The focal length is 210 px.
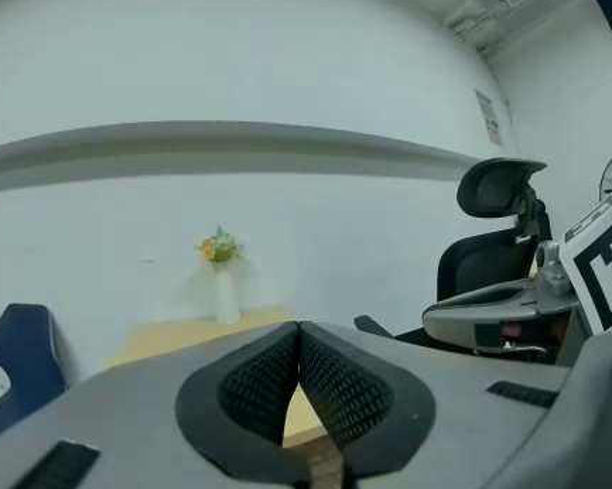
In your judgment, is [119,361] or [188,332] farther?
[188,332]

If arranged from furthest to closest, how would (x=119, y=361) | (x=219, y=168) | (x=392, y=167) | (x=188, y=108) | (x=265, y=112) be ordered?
(x=392, y=167) > (x=219, y=168) > (x=265, y=112) > (x=188, y=108) > (x=119, y=361)

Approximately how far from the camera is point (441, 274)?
20.18 inches

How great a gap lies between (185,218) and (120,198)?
317mm

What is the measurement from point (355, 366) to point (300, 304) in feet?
3.32

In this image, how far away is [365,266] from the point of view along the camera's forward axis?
119.9 cm

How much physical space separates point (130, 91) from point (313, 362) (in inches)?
42.50

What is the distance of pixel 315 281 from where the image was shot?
1083mm

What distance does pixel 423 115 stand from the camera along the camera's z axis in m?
1.18

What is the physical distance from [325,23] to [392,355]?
63.43 inches

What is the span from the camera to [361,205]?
1188 mm

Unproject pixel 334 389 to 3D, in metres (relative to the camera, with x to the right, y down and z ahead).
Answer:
(0.012, 0.062, 0.084)

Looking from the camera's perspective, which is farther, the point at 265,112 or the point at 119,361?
the point at 265,112

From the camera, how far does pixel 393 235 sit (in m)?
1.28

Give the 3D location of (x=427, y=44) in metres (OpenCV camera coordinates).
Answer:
(1.144, -1.766, 1.297)

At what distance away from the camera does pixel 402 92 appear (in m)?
1.10

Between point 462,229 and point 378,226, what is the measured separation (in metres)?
0.99

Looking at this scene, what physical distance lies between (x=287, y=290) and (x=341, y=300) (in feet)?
1.02

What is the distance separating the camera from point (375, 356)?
0.08 metres

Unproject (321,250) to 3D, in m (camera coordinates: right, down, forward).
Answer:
(0.080, 0.033, 1.093)

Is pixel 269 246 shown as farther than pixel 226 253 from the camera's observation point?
Yes

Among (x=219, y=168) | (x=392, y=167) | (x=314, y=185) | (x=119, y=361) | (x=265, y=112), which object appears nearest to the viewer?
(x=119, y=361)

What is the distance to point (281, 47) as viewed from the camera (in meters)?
0.80
